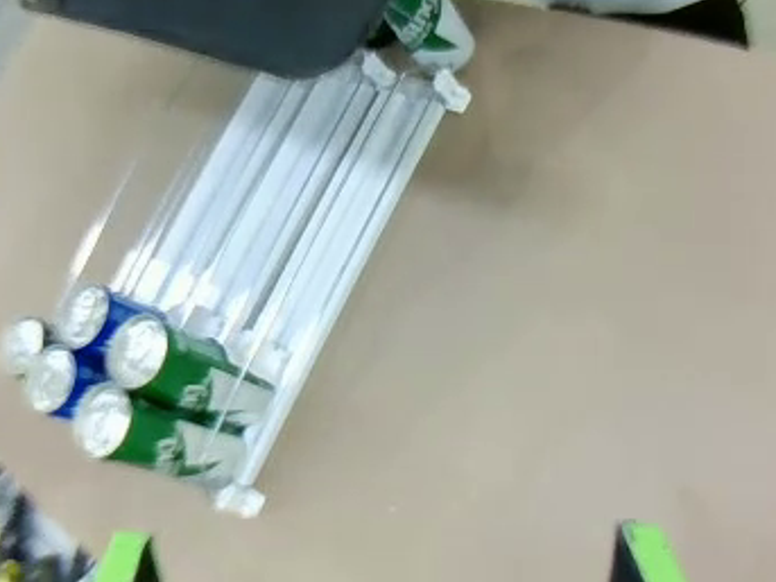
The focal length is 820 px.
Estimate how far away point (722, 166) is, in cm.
54.8
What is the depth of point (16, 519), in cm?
92.5
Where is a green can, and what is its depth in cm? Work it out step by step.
Pixel: (166, 365)
Opposite edges: (174, 409), (203, 340)
Apparent size = sqrt((203 - 174)^2 + (409 - 340)^2) = 75 px
True size: about 5.2 cm
Distance = focal length * true size / apparent size = 820 * 5.2 / 75 = 56.9 cm
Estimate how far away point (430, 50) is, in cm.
64.8
